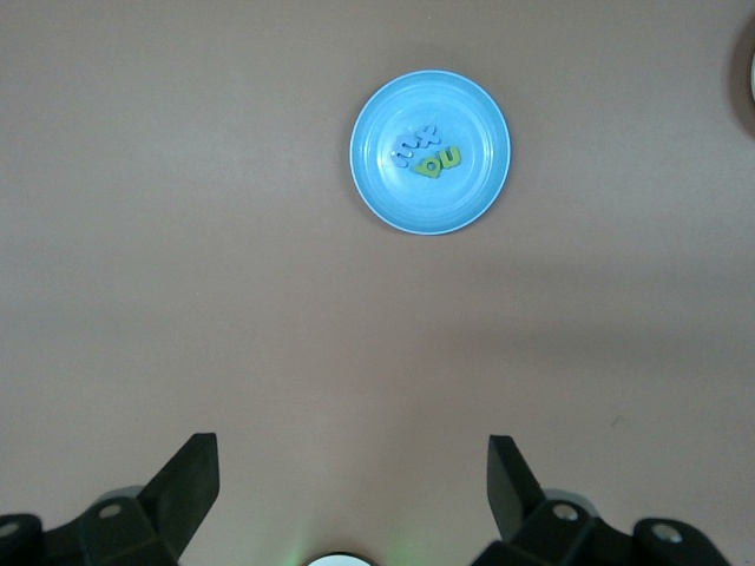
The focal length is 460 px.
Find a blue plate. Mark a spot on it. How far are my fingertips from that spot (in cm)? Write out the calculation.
Where the fingertips would meet: pixel (352, 460), depth ≈ 16.4 cm
Blue plate: pixel (431, 144), depth ≈ 58.5 cm
Ahead = object depth - fingertip depth = 58.5 - 16.4 = 42.1 cm
Right of the fingertips ≈ 7.4 cm
Down from the fingertips ≈ -24.6 cm
Distance = √(ahead² + right² + down²) = √(42.1² + 7.4² + (-24.6)²) = 49.3 cm
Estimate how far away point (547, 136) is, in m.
0.585
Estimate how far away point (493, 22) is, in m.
0.565
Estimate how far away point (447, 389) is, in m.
0.650
